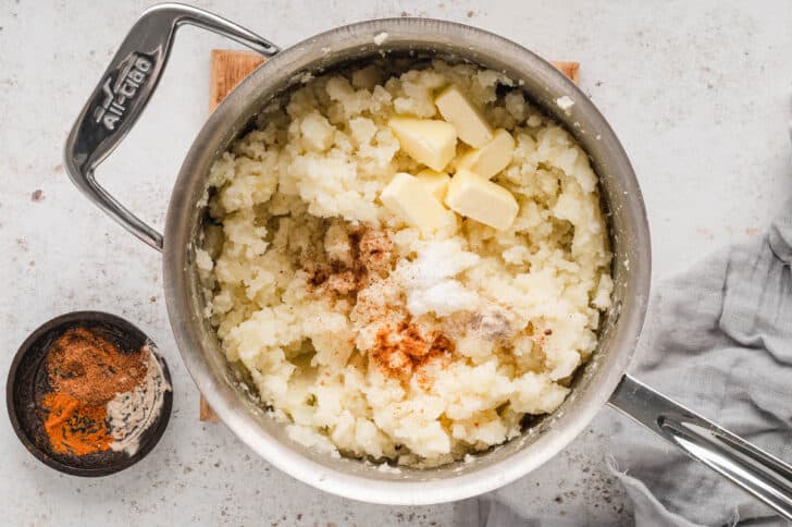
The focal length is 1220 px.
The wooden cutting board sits 67.6 cm from the camera.
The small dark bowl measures 9.2 cm across.
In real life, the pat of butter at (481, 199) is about 3.6 cm long.
